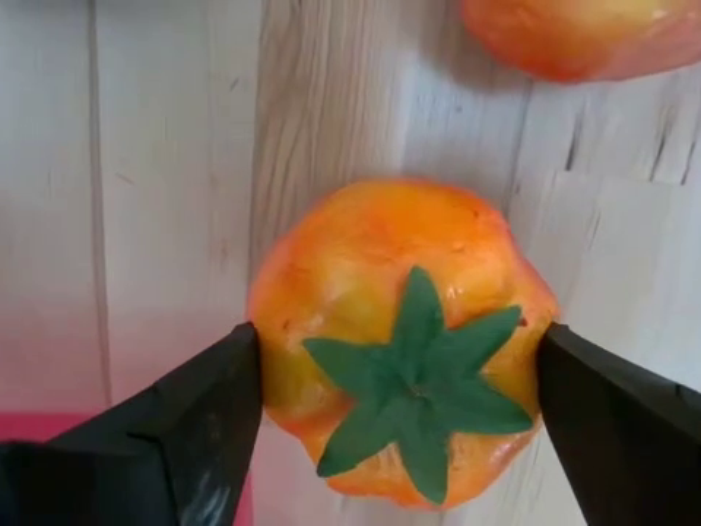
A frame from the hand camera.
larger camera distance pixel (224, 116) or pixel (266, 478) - pixel (266, 478)
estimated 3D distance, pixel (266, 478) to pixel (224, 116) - 119 mm
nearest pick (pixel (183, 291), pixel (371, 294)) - pixel (371, 294)
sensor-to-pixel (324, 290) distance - 95 mm
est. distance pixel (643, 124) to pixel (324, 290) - 103 mm
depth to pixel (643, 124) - 131 mm
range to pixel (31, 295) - 142 mm
